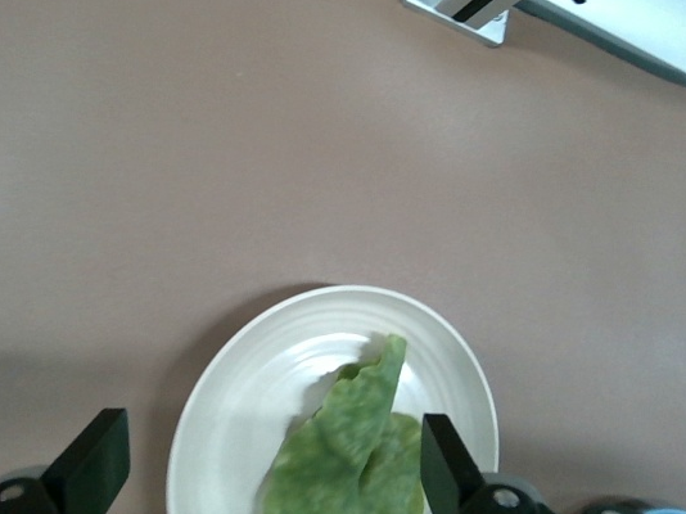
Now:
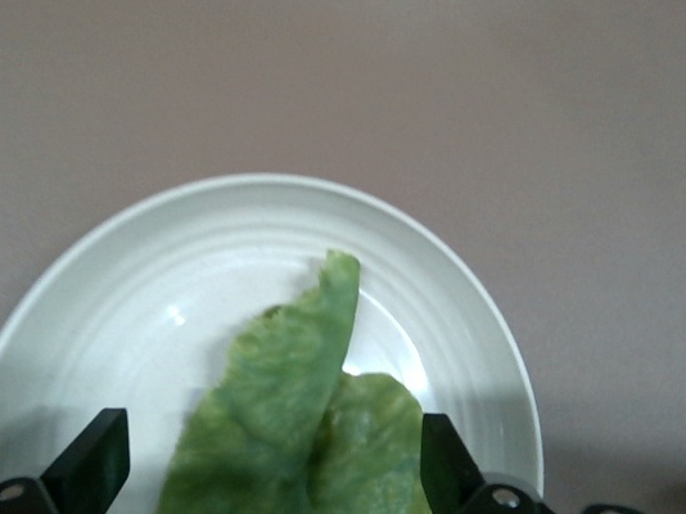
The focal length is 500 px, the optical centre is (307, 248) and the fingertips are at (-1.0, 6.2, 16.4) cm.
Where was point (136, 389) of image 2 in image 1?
[260, 414]
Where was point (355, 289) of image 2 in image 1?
[401, 361]
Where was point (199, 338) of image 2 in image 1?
[300, 383]
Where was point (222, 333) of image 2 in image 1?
[314, 380]
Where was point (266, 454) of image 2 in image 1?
[336, 462]
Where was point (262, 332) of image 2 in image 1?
[345, 387]
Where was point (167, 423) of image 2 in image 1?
[275, 436]
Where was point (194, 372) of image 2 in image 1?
[294, 404]
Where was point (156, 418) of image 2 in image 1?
[268, 432]
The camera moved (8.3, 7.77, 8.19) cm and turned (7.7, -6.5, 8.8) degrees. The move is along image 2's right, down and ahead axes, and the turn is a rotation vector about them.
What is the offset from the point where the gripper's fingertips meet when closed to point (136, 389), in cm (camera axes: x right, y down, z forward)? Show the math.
In image 1: (260, 414)
Lens distortion: small
Corrected for the turn = (260, 414) rotated by (-7.7, 6.5, -8.8) degrees = (348, 493)
Parallax in x = 348 - 136 = 212 px
Pixels from centre = 348 - 307 = 41 px
Depth = (focal length * move right - pixels from centre * move ahead) / parallax = (500 * 8.3 - 41 * 8.19) / 212 = (4150 - 335.79) / 212 = 3814.21 / 212 = 18.0 cm
Right of the camera = (x - centre x) * depth / focal length = (136 - 307) * 18.0 / 500 = -6.2 cm
Down from the camera = (y - centre y) * depth / focal length = (389 - 248) * 18.0 / 500 = 5.1 cm
From the fingertips = (right, down, depth) - fingertips = (-6.2, 5.1, 18.0) - (-1.0, 6.2, 16.4) = (-5.2, -1.1, 1.6) cm
Between the fingers? no
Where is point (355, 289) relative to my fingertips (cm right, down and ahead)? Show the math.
In image 1: (401, 361)
Lens distortion: small
Corrected for the turn = (401, 361) rotated by (-7.7, 6.5, -8.8) degrees = (489, 417)
Parallax in x = 489 - 355 = 134 px
Pixels from centre = 489 - 307 = 182 px
Depth = (focal length * move right - pixels from centre * move ahead) / parallax = (500 * 8.3 - 182 * 8.19) / 134 = (4150 - 1490.58) / 134 = 2659.42 / 134 = 19.8 cm
Right of the camera = (x - centre x) * depth / focal length = (355 - 307) * 19.8 / 500 = 1.9 cm
Down from the camera = (y - centre y) * depth / focal length = (289 - 248) * 19.8 / 500 = 1.6 cm
From the fingertips = (right, down, depth) - fingertips = (1.9, 1.6, 19.8) - (-1.0, 6.2, 16.4) = (2.9, -4.6, 3.4) cm
Between the fingers? no
